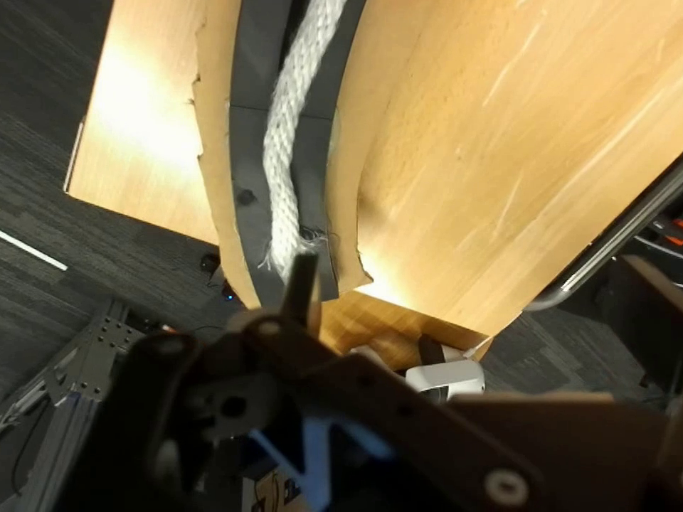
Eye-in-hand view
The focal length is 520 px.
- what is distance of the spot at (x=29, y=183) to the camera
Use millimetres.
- 1471 millimetres
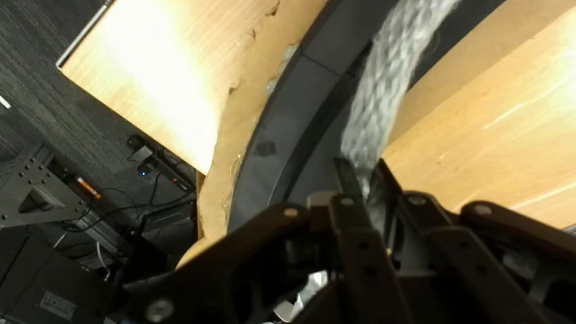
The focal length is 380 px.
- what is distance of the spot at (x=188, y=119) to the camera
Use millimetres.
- 315 millimetres
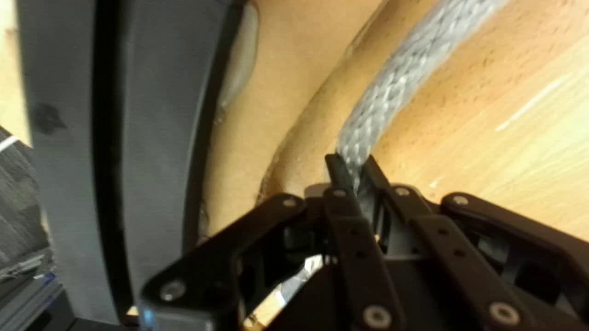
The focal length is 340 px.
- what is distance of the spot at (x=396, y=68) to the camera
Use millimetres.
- 140 millimetres
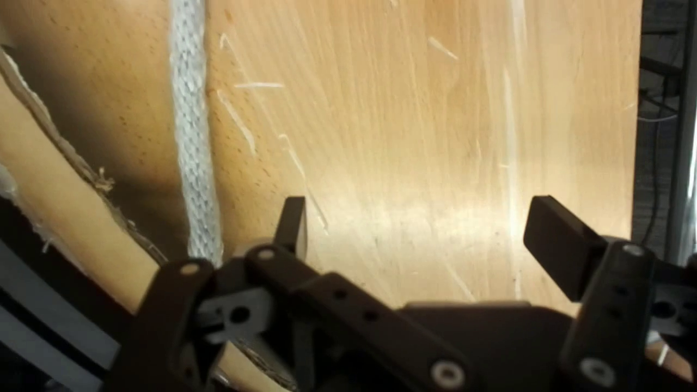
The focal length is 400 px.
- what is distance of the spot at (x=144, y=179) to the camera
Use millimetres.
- 268 millimetres
